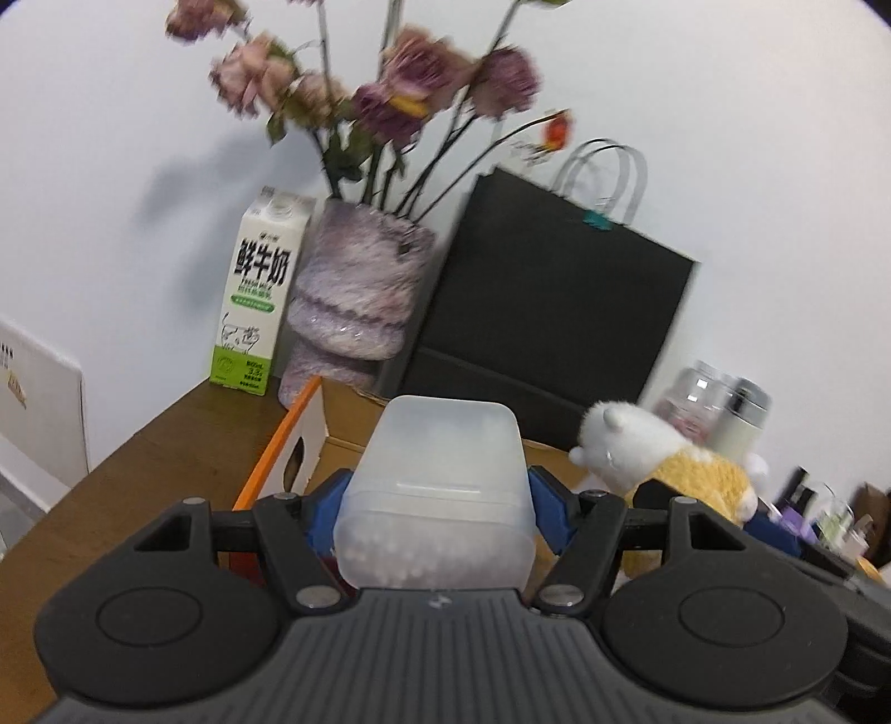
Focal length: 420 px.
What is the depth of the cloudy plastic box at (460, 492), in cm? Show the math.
Real size ≈ 5.7 cm
Endpoints: (345, 491), (530, 494)
Size in pixels = √((530 - 345)² + (494 - 491)²) = 185 px
Distance = focal length · real size / size in pixels = 420 · 5.7 / 185 = 12.9 cm
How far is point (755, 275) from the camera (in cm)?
49.9
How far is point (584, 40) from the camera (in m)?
0.400
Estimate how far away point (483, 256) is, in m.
0.401
